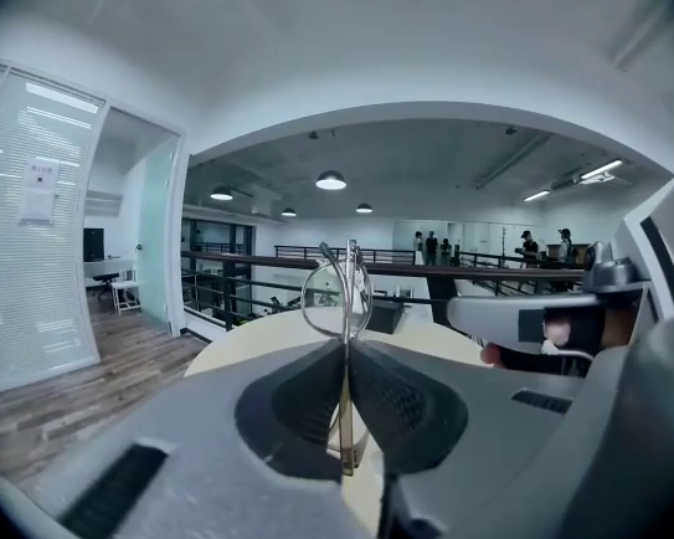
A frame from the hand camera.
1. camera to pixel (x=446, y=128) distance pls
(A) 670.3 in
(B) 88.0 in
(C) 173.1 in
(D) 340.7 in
B
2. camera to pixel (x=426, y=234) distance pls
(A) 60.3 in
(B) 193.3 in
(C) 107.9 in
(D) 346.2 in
B
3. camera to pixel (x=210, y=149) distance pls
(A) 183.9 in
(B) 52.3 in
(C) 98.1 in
B
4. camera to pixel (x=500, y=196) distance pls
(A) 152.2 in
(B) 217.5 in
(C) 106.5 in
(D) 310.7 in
A
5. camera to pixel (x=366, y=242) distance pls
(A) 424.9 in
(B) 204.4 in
B
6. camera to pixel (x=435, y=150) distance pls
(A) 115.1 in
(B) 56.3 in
A
